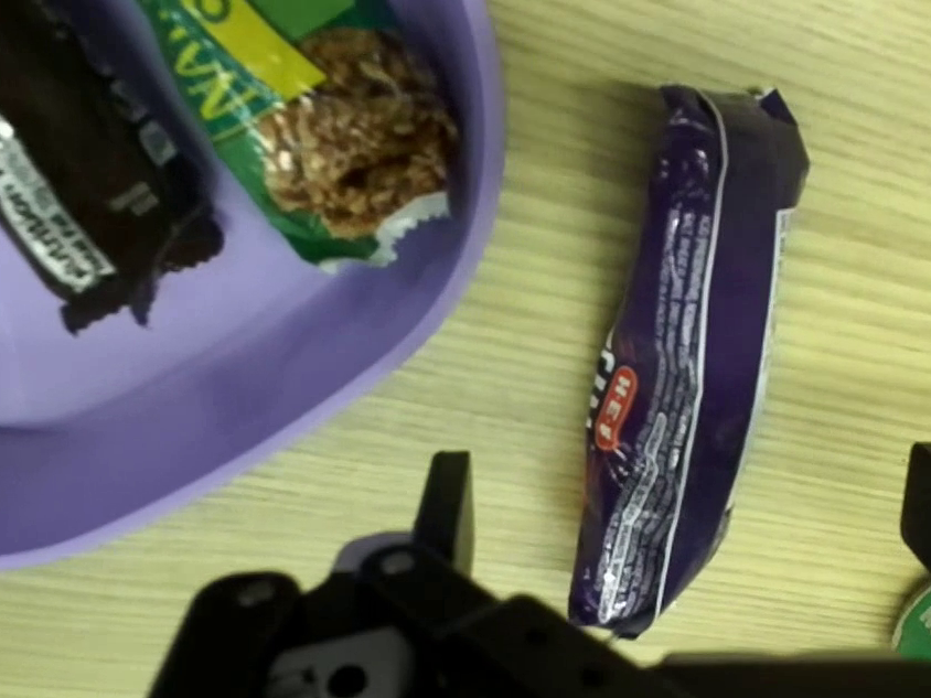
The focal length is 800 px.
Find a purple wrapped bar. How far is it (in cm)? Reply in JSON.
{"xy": [685, 364], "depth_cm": 16.4}
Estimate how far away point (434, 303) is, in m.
0.15
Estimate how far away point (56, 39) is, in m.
0.13
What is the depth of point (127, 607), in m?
0.22
